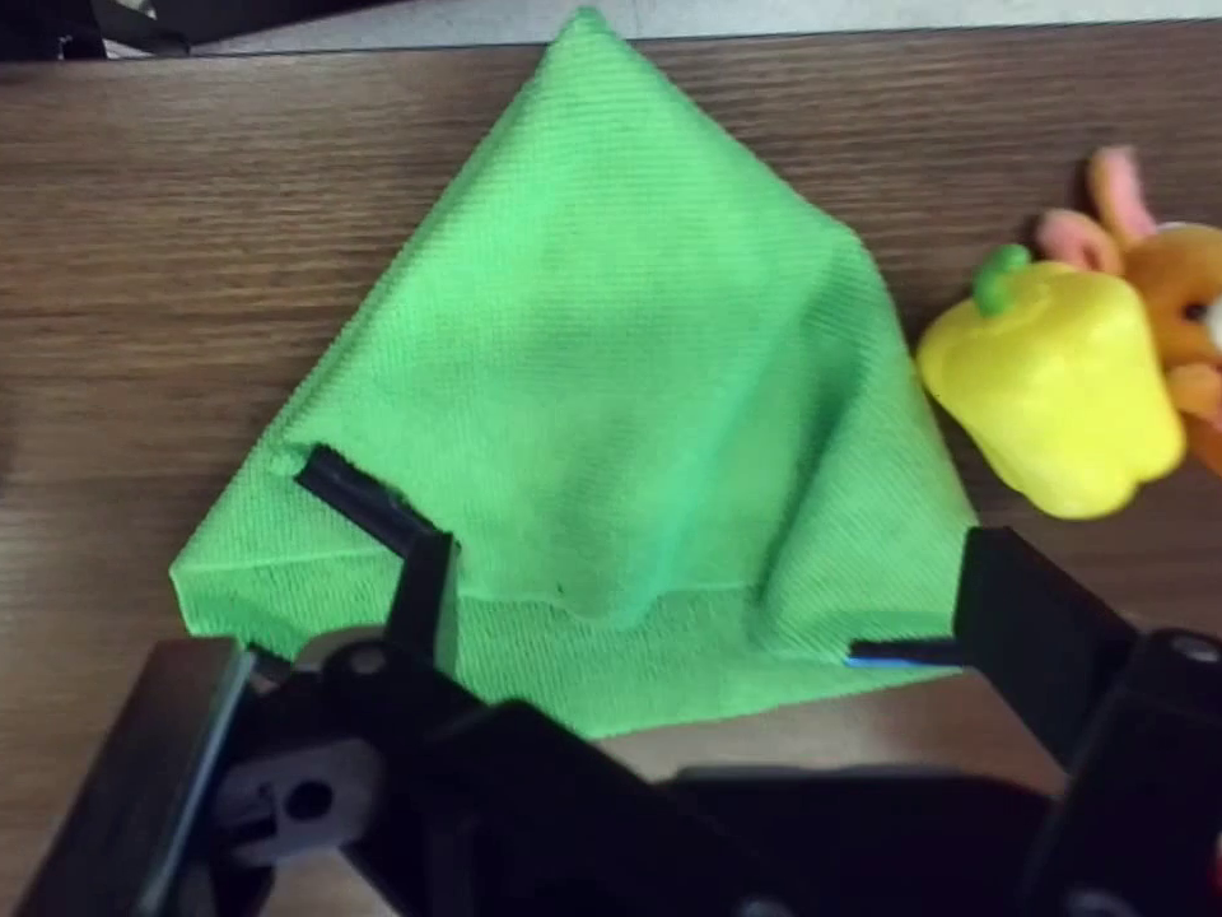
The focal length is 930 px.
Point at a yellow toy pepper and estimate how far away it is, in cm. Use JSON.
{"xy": [1059, 387], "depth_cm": 22.1}
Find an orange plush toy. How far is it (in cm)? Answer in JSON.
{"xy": [1217, 319], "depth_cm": 21.9}
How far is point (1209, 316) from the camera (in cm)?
22.0
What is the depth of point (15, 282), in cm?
24.4
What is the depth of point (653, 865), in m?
0.073
